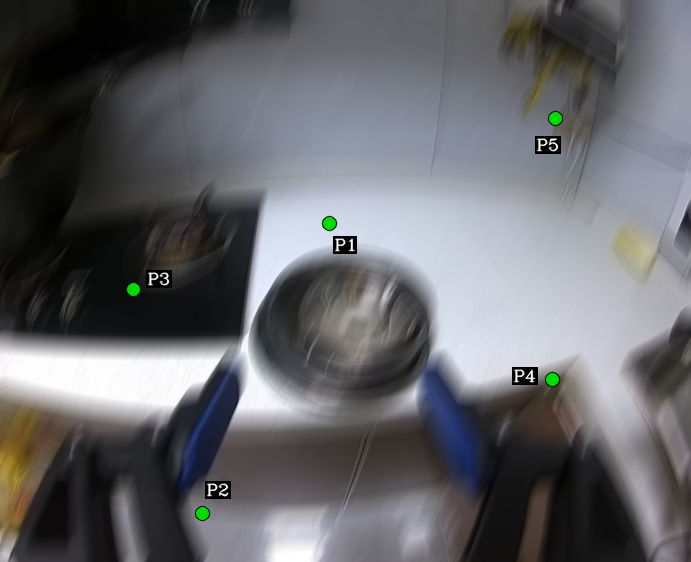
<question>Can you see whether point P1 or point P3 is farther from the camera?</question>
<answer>Point P1</answer>
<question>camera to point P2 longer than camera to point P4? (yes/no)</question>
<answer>Yes</answer>
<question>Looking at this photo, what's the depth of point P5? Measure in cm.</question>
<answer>68.0 cm</answer>
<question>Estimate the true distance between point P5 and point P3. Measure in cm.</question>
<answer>112.2 cm</answer>
